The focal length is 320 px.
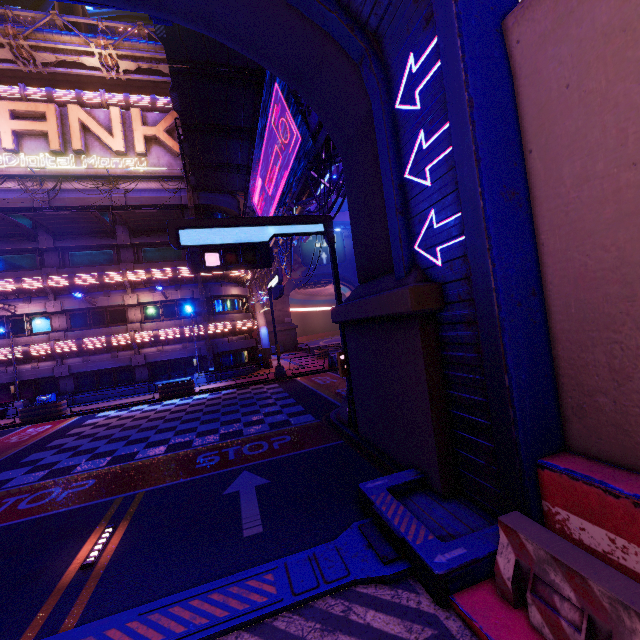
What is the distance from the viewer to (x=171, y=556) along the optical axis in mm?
5574

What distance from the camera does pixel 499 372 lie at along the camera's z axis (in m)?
4.47

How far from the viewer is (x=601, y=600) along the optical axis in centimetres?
287

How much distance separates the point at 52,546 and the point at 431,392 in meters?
8.01

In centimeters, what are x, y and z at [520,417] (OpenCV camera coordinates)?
(276, 134, 440)

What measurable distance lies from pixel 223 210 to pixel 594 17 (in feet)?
91.7

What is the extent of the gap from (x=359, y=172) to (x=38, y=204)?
2655 centimetres

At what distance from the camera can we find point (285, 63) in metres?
8.45

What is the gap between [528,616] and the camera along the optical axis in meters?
3.57

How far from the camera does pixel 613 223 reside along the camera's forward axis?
377cm

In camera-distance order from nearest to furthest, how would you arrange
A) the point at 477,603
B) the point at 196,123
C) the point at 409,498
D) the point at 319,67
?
the point at 477,603, the point at 409,498, the point at 319,67, the point at 196,123

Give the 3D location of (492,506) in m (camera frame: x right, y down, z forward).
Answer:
(2.80, 3.02, 5.19)

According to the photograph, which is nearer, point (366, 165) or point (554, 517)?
point (554, 517)

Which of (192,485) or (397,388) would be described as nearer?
(397,388)

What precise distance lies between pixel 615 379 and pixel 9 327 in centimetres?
3207

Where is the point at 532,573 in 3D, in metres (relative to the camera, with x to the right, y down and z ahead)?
(2.32, 2.77, 3.49)

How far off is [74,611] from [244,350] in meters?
24.2

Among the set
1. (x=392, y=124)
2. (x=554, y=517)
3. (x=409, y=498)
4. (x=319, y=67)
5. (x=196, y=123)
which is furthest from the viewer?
(x=196, y=123)

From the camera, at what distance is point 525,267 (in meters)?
4.57

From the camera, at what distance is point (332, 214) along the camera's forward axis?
55344mm

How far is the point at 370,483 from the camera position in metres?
6.30

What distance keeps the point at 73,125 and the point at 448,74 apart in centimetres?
2845

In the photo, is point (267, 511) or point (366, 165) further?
point (366, 165)
